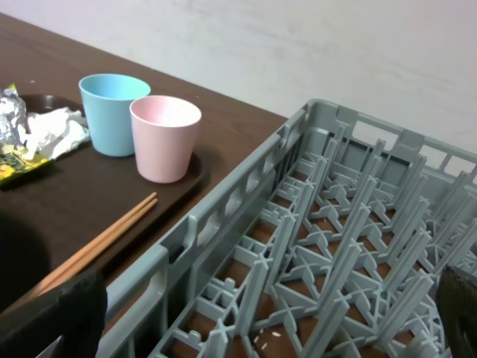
For this image, determine the depth of the brown tray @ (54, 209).
I'd estimate 31.2 centimeters.
to point at the cup @ (111, 90) how must the gripper move in left right and up down
The offset is 20.1 centimeters to the left and 0.4 centimeters up.
Horizontal alignment with the brown tray requires moving which way, left or right?
Easy: left.
